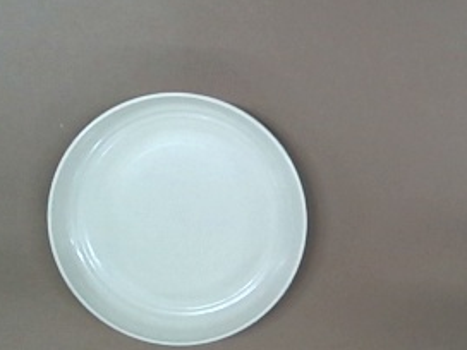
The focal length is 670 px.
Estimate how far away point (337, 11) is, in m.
0.52
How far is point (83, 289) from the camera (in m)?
0.52
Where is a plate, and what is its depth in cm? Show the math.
Pixel: (177, 199)
Edges: (48, 218), (306, 218)
Span in pixels = 306 - 48 = 258 px
Actual span ~ 19.8 cm
Depth = focal length * actual span / span in pixels = 670 * 19.8 / 258 = 51.4 cm
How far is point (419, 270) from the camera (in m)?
0.54
